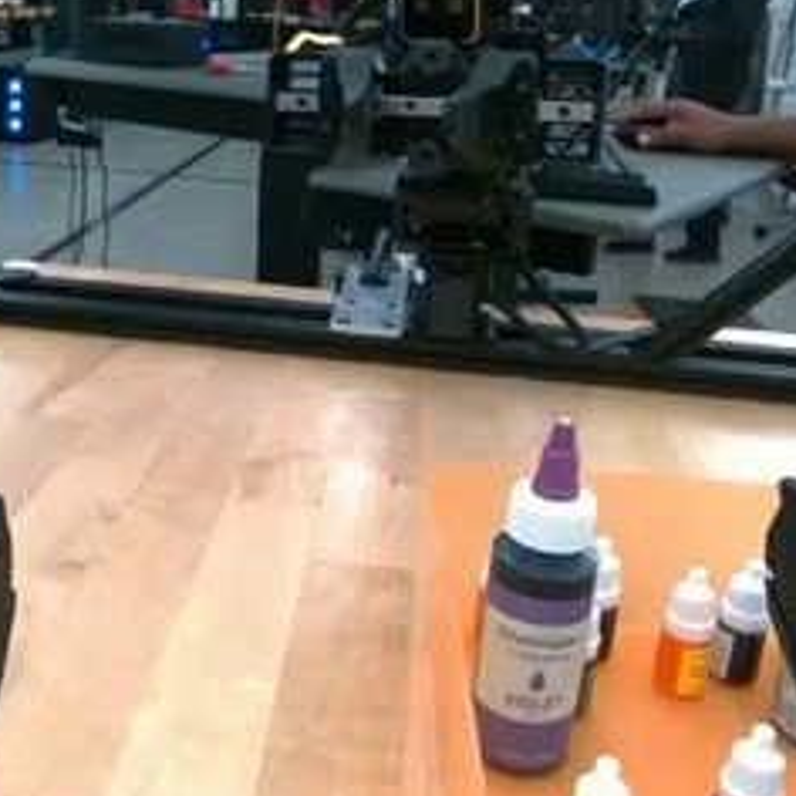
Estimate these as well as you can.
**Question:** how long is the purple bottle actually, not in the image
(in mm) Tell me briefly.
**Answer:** The longest side of the purple bottle is approximately 118 millimeters.

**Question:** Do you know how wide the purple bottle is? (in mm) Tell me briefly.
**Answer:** A gripper closing on the purple bottle needs an opening of about 34 millimeters.

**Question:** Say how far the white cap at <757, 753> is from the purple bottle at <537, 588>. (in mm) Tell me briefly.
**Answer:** Going straight from the white cap at <757, 753> to the purple bottle at <537, 588> covers 77 millimeters.

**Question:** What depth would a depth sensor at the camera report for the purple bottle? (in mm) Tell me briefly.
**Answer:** From where the picture was taken, the purple bottle is about 347 millimeters away.

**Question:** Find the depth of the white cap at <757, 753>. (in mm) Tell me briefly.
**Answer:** The camera is separated from the white cap at <757, 753> by 317 millimeters.

